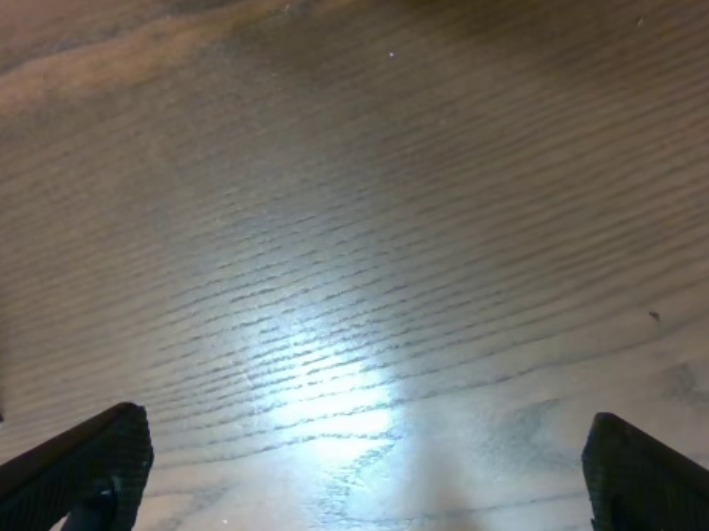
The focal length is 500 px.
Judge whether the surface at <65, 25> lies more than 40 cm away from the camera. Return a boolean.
false
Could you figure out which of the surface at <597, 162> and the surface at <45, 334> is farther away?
the surface at <45, 334>
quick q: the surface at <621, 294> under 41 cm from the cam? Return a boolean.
true
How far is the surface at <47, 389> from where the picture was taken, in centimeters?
~23.0 cm
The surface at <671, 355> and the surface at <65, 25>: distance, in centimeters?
~27.2 cm
